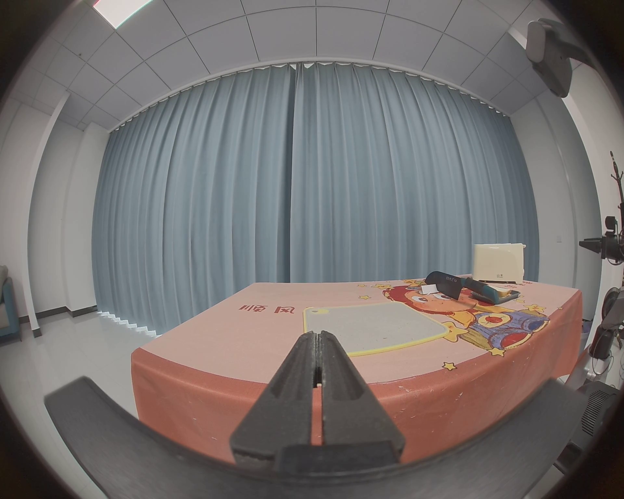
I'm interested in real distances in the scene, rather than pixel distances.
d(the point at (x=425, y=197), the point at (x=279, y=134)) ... 50.7 inches.
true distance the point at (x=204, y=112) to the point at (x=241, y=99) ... 16.1 inches.
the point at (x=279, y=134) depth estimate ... 46.9 inches.
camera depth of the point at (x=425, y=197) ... 46.3 inches.
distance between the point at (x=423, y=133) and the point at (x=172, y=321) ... 116.1 inches.
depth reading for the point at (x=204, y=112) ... 48.4 inches.
